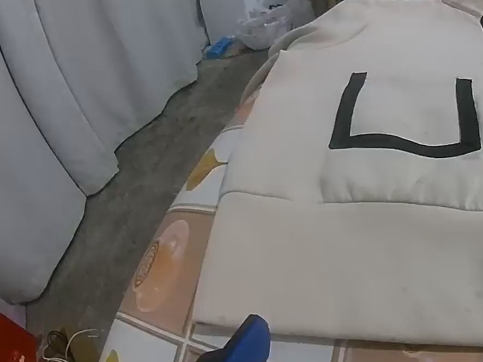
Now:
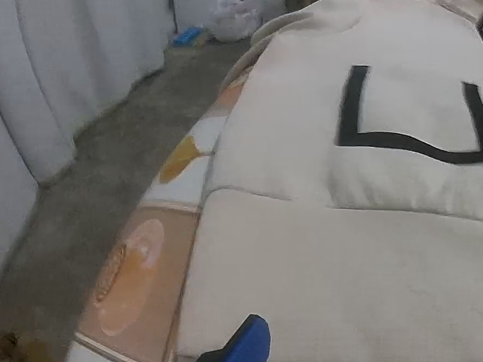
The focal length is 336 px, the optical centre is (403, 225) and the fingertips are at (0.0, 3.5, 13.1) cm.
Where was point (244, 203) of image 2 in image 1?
[249, 203]
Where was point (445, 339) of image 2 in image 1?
[409, 316]
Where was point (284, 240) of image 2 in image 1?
[280, 232]
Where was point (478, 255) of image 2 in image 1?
[444, 240]
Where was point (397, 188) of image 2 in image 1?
[376, 183]
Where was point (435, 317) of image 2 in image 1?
[400, 294]
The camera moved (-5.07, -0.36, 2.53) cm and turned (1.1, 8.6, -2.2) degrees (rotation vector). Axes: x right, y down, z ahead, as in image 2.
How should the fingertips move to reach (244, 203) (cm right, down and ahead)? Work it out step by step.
Match in image 1: (249, 203)
Lens distortion: large, but it mostly cancels out here
Corrected for the turn = (249, 203) rotated by (-1.1, -8.6, 2.2) degrees = (184, 200)
Disparity in x = 184 - 244 = -60 px
Pixels from centre = 184 - 403 = -219 px
Depth = (focal length × move right - pixels from centre × move ahead) / disparity = (336 × (-5.07) - (-219) × 2.53) / (-60) = (-1703.52 - (-554.07)) / (-60) = -1149.45 / (-60) = 19.2 cm
Right of the camera ≈ -9.9 cm
Down from the camera ≈ -1.4 cm
Offset = (right, down, depth) - fingertips = (-9.9, -1.4, 19.2) - (0.0, 3.5, 13.1) = (-9.9, -4.9, 6.1) cm
Between the fingers? no
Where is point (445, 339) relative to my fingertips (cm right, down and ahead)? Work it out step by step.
Match in image 1: (409, 316)
Lens distortion: small
Corrected for the turn = (409, 316) rotated by (-1.1, -8.6, 2.2) degrees = (355, 323)
Disparity in x = 355 - 445 = -90 px
Pixels from centre = 355 - 403 = -48 px
Depth = (focal length × move right - pixels from centre × move ahead) / disparity = (336 × (-5.07) - (-48) × 2.53) / (-90) = (-1703.52 - (-121.44)) / (-90) = -1582.08 / (-90) = 17.6 cm
Right of the camera ≈ 2.3 cm
Down from the camera ≈ 6.3 cm
Offset = (right, down, depth) - fingertips = (2.3, 6.3, 17.6) - (0.0, 3.5, 13.1) = (2.3, 2.8, 4.5) cm
Between the fingers? no
